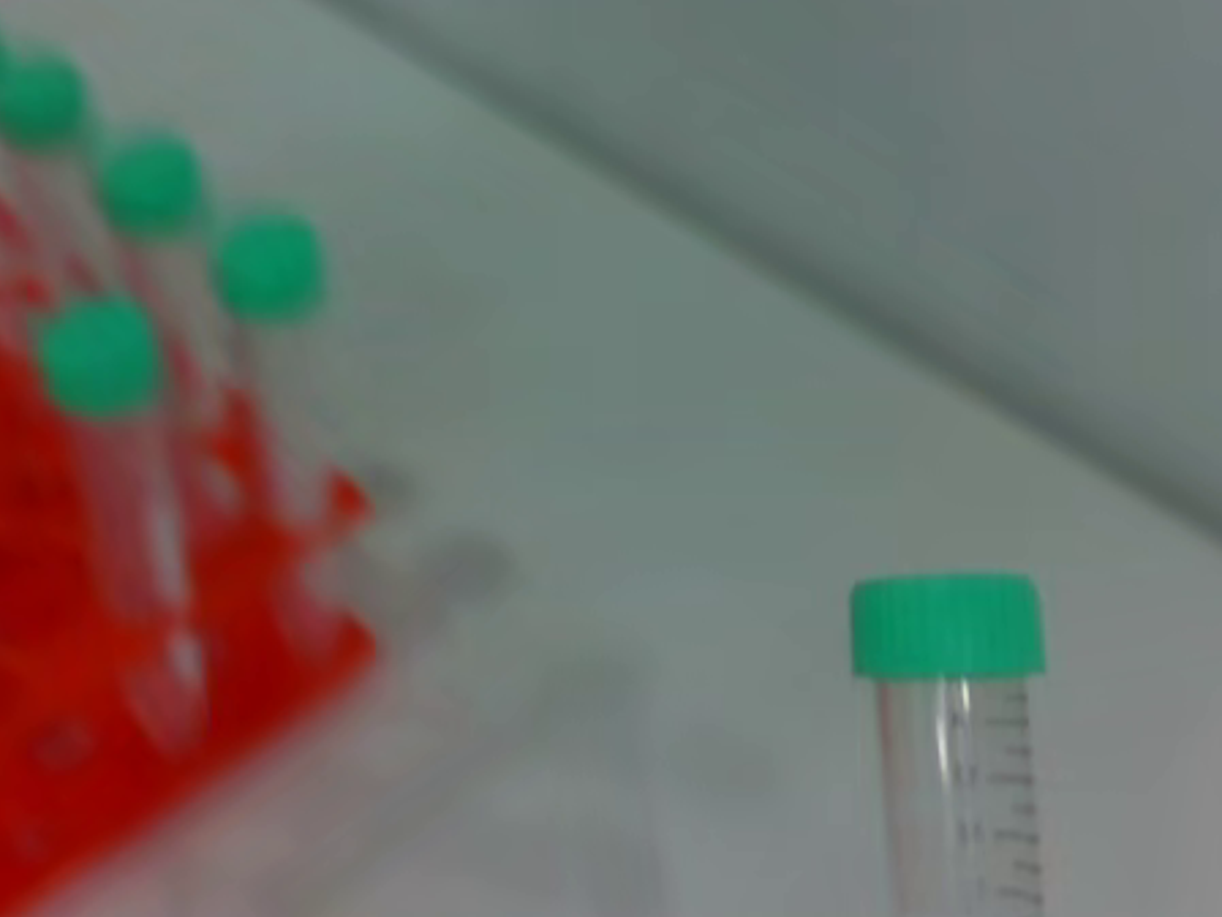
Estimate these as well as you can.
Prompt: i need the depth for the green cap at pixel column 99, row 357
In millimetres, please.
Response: 286mm or so.

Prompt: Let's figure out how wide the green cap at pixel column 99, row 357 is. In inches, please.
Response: Somewhere near 0.8in.

